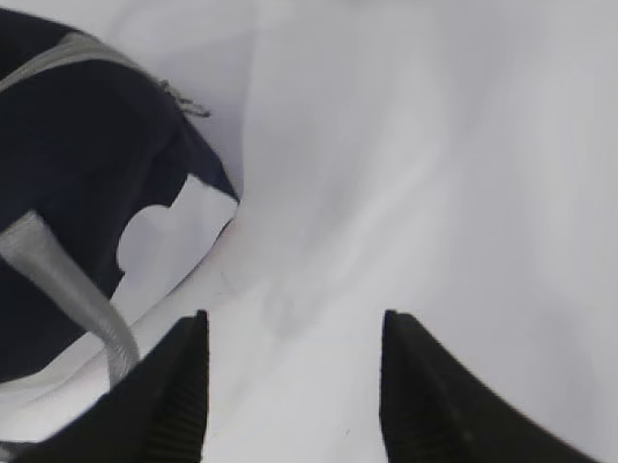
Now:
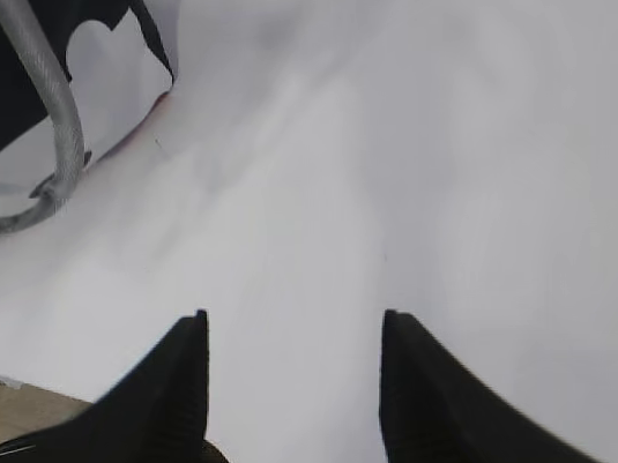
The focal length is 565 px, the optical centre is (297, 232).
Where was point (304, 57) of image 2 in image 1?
[389, 171]
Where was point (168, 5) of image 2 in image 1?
[232, 109]
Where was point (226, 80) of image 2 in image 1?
[299, 200]
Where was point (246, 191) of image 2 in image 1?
[321, 335]
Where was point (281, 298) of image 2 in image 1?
out of view
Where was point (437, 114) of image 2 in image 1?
[552, 246]
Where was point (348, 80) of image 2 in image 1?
[442, 200]
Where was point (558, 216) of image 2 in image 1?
out of view
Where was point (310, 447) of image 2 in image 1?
out of view
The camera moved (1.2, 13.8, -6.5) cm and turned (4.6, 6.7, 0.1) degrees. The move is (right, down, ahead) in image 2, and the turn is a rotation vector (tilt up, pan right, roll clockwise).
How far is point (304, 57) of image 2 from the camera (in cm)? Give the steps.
Same point in image 1: (389, 171)
Lens distortion: small
Corrected for the turn = (389, 171) rotated by (-4.6, -6.7, -0.1) degrees = (322, 217)
Shift in y = 217 − 57 = 160 px
Pixels from centre = 217 − 232 = -15 px
Depth = (focal length × move down − pixels from centre × move ahead) / shift = (565 × 13.8 − (-15) × (-6.5)) / 160 = (7797 − 97.5) / 160 = 7699.5 / 160 = 48.1 cm
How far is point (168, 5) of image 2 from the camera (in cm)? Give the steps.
Same point in image 1: (232, 109)
Lens distortion: small
Corrected for the turn = (232, 109) rotated by (-4.6, -6.7, -0.1) degrees = (165, 154)
Shift in y = 154 − 5 = 149 px
Pixels from centre = 154 − 232 = -78 px
Depth = (focal length × move down − pixels from centre × move ahead) / shift = (565 × 13.8 − (-78) × (-6.5)) / 149 = (7797 − 507) / 149 = 7290 / 149 = 48.9 cm
